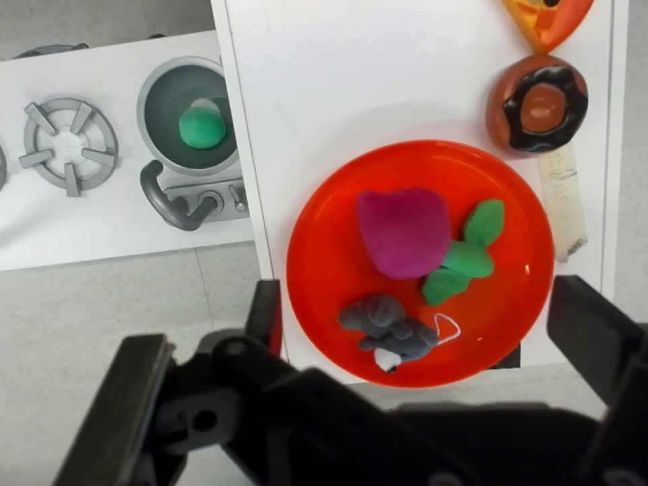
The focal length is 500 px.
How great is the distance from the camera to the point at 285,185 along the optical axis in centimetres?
34.3

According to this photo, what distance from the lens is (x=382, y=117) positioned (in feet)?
1.088

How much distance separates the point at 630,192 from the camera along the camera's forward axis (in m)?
1.124

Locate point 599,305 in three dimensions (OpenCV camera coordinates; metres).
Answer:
(0.076, 0.017, 0.136)

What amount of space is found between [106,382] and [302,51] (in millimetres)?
268

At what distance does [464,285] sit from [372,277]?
66mm

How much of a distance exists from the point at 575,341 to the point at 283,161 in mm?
234

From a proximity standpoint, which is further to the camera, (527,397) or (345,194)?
(527,397)

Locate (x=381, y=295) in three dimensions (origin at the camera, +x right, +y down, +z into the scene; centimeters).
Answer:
(4.0, 3.7, 34.3)

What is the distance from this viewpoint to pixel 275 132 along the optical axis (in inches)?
13.12

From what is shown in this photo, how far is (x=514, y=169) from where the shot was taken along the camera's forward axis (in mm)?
339

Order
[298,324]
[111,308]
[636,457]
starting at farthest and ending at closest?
1. [111,308]
2. [298,324]
3. [636,457]

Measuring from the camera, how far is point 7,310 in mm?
1284

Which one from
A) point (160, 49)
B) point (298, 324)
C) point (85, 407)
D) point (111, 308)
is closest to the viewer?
point (298, 324)

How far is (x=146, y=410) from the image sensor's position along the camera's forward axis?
0.092 meters

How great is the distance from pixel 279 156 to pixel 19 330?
126.2 cm

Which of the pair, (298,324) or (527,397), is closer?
(298,324)

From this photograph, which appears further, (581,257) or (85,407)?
(85,407)

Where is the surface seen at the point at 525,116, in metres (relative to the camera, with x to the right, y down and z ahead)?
(0.124, -0.078, 0.305)

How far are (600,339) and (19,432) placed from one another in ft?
5.427

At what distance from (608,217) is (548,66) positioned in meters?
0.121

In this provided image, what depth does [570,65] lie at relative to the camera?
297 mm

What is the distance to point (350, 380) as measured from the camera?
39.2 cm
